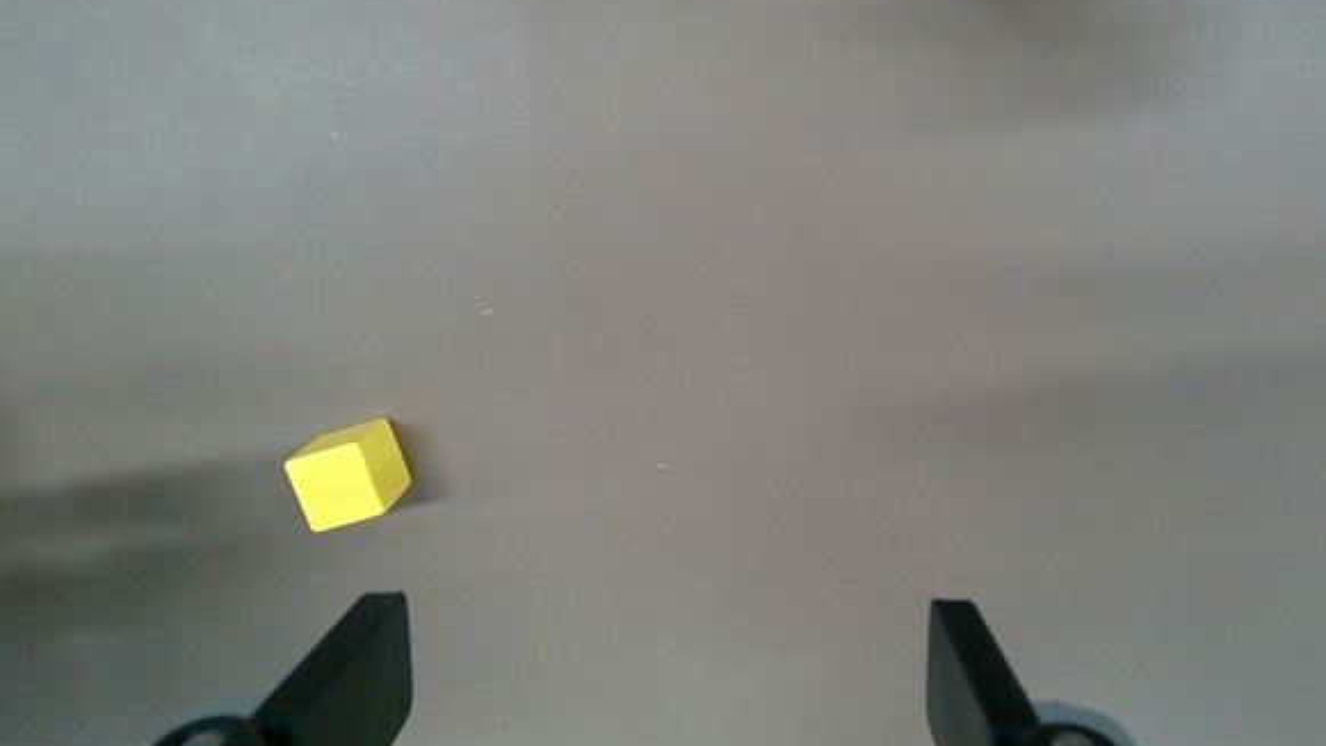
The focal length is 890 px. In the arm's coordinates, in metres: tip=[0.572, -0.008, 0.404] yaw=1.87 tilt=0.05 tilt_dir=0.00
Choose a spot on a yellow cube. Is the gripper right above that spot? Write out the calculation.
Yellow cube: pixel (348, 477)
Where the gripper would land: (722, 289)
Offset right in the picture ≈ -0.229 m
Offset up in the picture ≈ -0.106 m
Picture right, in the arm's axes = (cos(yaw), sin(yaw)) = (cos(1.87), sin(1.87)) = (-0.295, 0.956)
Picture up, in the arm's axes = (-sin(yaw), cos(yaw)) = (-0.956, -0.295)
Move = offset right · picture right + offset up · picture up = -0.229 · (-0.295, 0.956) + (-0.106) · (-0.956, -0.295) = (0.169, -0.188) m
Target = tip + move = (0.572, -0.008) + (0.169, -0.188) = (0.741, -0.196) m
Length of the move = √(0.169² + (-0.188)²) = 0.253 m
Lined up (within 0.02 m)? 0.253 ≥ 0.02, so no
